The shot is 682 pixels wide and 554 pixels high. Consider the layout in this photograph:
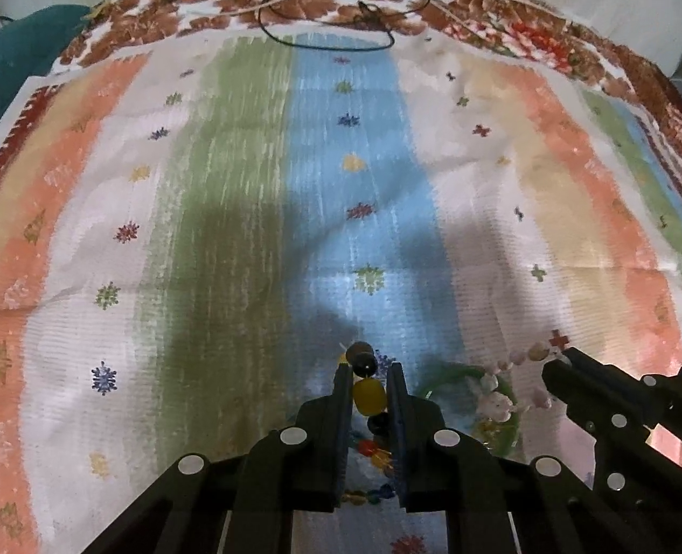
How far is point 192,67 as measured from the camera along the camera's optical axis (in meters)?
0.328

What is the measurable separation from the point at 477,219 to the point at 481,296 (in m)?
0.067

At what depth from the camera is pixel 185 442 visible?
16.2cm

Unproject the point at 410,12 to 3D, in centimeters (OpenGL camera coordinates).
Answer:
(11.0, 47.2, -43.9)

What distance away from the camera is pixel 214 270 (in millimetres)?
215

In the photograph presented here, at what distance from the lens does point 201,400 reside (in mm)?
176

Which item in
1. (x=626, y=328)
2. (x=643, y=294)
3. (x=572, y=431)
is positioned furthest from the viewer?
(x=643, y=294)

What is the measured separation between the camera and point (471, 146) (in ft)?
0.958

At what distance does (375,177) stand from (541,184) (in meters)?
0.174

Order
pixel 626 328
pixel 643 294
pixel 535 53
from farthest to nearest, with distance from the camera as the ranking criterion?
pixel 535 53 → pixel 643 294 → pixel 626 328

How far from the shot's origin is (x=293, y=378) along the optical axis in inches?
7.42

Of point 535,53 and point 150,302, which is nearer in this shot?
point 150,302

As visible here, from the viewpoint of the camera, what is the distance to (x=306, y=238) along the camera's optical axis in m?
0.231

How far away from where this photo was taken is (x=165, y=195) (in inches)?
9.38

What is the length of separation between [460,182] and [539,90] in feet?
1.067

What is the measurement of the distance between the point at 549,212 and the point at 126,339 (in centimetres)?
36.4

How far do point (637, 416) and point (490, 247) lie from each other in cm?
17.5

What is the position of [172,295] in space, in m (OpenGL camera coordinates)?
(-0.114, -0.011, -0.203)

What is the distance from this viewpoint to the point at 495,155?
0.937ft

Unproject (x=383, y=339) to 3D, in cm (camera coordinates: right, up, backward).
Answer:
(2.6, -3.9, -20.3)

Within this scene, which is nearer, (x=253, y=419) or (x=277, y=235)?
(x=253, y=419)

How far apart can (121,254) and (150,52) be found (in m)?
0.370

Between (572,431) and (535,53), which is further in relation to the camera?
(535,53)
